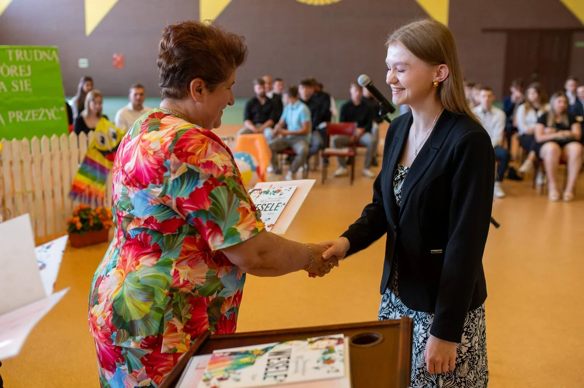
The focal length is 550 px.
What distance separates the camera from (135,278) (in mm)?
1296

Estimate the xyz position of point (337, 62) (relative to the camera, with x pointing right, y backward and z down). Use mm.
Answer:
(1236, -14828, -3557)

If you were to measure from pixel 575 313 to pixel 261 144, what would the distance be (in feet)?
16.0

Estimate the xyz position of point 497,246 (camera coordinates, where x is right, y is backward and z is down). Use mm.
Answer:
(1924, -5133, 491)

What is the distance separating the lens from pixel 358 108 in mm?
9602

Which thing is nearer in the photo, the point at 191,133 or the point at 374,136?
the point at 191,133

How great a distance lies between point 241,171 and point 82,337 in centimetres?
311

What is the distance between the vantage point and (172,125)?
4.20 feet

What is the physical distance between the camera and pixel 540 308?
3.76m

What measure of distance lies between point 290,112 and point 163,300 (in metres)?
7.74

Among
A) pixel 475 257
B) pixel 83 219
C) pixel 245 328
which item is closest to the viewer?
pixel 475 257

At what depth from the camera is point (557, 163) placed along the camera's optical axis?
7.57m

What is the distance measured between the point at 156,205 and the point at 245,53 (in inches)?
19.1

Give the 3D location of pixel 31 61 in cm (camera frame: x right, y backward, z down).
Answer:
(-245, -518, -125)

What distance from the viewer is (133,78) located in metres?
15.6

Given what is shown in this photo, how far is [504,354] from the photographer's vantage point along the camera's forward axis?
315cm

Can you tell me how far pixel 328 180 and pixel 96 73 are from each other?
10.1 meters

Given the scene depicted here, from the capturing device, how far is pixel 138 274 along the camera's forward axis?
4.25 feet

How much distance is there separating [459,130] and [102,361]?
1.11 m

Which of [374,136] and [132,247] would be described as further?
[374,136]

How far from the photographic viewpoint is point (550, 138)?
768 centimetres

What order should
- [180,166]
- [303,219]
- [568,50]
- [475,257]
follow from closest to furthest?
[180,166] < [475,257] < [303,219] < [568,50]

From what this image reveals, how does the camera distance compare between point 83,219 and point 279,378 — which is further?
point 83,219
